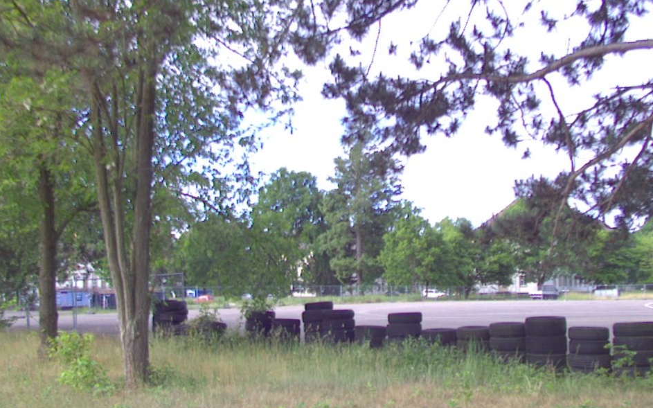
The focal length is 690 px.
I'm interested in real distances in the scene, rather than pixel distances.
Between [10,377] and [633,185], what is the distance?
29.1 ft

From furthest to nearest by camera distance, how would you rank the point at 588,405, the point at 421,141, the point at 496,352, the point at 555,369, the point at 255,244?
the point at 255,244 → the point at 496,352 → the point at 421,141 → the point at 555,369 → the point at 588,405

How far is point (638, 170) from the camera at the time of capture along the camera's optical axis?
859 cm

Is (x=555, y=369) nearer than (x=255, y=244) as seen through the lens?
Yes

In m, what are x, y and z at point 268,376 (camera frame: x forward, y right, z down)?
(9.95, -0.85, 2.46)

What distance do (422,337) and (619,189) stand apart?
4034 millimetres

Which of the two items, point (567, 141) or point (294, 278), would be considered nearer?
point (567, 141)

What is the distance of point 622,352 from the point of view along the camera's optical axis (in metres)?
9.90

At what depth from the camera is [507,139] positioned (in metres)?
9.24

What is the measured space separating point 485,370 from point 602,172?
312 centimetres

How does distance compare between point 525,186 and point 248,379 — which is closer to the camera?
point 525,186

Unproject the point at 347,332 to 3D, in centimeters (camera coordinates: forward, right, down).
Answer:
(1282, 40, 234)

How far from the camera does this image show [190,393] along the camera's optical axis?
7.73 meters

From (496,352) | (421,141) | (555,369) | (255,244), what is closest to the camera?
(555,369)

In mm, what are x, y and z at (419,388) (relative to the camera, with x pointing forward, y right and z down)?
(8271, 1141, 2200)

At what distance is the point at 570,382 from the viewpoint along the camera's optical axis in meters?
8.73

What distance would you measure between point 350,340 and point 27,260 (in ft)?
30.9

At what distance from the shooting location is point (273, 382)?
8.92 meters

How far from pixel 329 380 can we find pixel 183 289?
396 inches

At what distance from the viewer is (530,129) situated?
918cm

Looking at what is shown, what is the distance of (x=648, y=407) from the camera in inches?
250

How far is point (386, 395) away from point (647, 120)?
156 inches

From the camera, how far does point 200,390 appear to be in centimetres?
794
